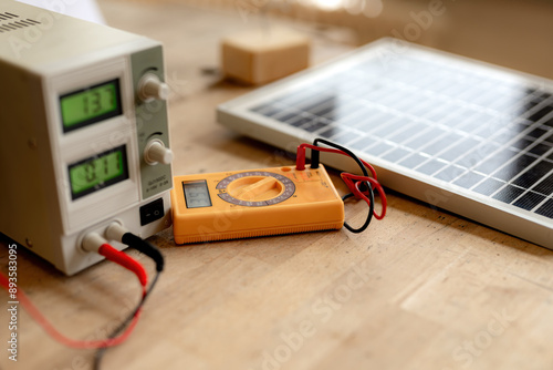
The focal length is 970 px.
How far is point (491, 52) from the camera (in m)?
1.236
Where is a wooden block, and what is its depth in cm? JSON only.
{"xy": [264, 54], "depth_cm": 97.9}
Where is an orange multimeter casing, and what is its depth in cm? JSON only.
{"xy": [253, 203], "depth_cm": 71.8}
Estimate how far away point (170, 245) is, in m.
0.715
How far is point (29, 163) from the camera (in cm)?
64.9
